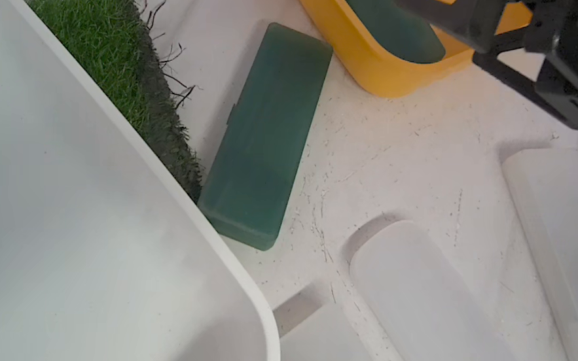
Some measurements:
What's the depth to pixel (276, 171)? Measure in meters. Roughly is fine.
Approx. 0.37 m.
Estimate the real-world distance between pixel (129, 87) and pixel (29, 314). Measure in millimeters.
Approx. 179 mm.
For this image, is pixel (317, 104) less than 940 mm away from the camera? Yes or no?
Yes.
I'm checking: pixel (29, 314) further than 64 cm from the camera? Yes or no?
No.
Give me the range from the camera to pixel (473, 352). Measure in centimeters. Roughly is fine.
Approx. 36 cm.
